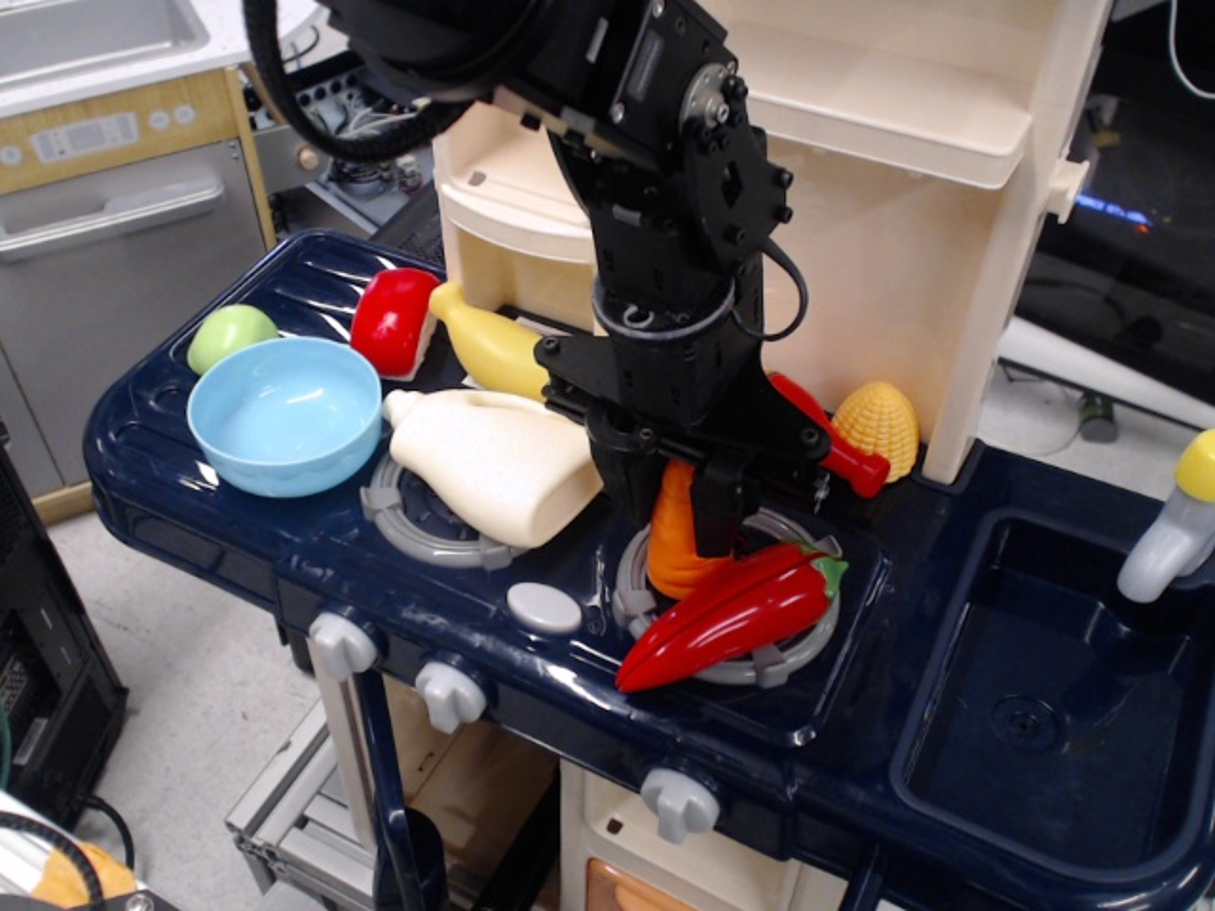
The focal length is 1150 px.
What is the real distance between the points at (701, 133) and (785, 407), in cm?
10.9
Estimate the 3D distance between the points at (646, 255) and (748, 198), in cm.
3.0
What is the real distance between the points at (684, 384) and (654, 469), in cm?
7.5
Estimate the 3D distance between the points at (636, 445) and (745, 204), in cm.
10.8
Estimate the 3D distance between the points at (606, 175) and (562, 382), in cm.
9.7
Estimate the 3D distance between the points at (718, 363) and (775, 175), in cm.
6.1
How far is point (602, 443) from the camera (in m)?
0.371
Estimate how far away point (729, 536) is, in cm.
37.4
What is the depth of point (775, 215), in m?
0.312
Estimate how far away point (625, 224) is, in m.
0.295
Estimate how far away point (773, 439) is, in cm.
34.0
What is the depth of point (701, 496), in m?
0.363
